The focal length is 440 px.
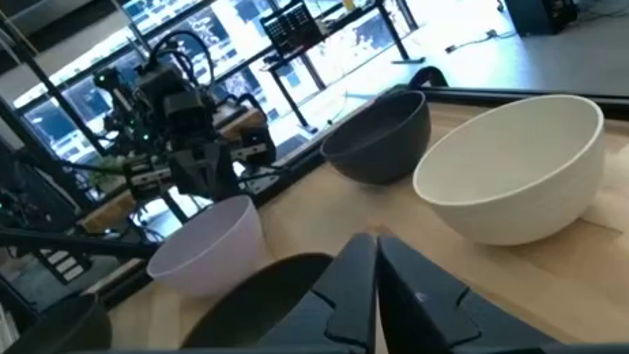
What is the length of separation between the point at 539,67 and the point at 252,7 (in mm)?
2738

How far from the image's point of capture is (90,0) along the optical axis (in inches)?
165.01

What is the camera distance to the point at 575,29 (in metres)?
3.16

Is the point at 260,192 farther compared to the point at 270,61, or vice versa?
the point at 270,61

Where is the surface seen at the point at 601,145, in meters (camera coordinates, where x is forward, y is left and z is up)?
(0.290, -0.196, 0.022)

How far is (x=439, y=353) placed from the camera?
63 mm

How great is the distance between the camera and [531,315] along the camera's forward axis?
28.2 centimetres

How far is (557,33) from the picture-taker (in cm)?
327.4

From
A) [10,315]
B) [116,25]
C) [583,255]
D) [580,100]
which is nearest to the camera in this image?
[583,255]

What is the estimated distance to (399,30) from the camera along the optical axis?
4.52 metres

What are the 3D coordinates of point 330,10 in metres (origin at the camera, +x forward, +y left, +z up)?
(4.387, -0.160, 1.649)

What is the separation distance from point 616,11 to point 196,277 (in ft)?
11.86

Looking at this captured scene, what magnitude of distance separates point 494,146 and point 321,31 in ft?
13.71

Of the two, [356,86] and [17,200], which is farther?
[356,86]

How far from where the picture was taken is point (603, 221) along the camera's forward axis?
0.31m

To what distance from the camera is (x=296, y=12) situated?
14.180 ft

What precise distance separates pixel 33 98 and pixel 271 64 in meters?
2.21

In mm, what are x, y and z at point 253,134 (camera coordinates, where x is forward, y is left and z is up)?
(590, 78, 56)

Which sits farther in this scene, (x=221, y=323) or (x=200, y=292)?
(x=200, y=292)

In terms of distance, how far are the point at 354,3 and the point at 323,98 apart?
3.257 feet

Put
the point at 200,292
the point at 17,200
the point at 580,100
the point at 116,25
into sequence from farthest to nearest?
the point at 116,25
the point at 17,200
the point at 200,292
the point at 580,100

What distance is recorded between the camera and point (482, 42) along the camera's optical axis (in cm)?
411.5

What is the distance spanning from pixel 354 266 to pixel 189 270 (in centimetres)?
44.2
